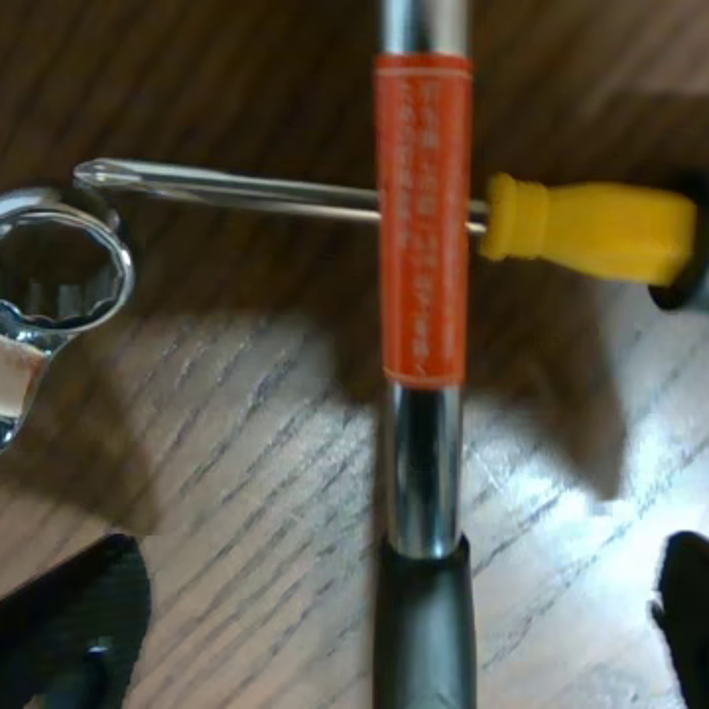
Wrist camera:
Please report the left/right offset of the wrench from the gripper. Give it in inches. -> 1.7 left
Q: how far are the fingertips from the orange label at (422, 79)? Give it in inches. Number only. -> 2.7
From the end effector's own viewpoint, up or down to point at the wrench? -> up
